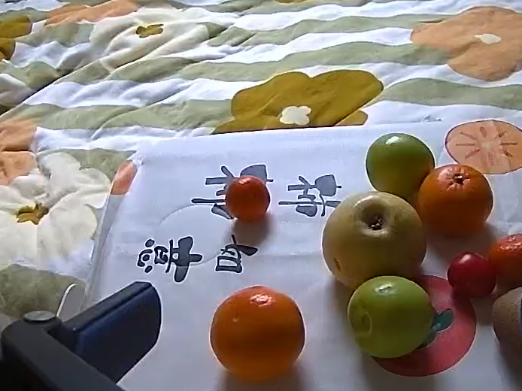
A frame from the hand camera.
If a box is put right beside the green apple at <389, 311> on its right-hand side in the picture, is it horizontally closer to the small orange at <256, 338> than the green apple is?
=> no
Sliding the small orange at <256, 338> toward the green apple? Push it left or right, as the camera sees it?
=> right
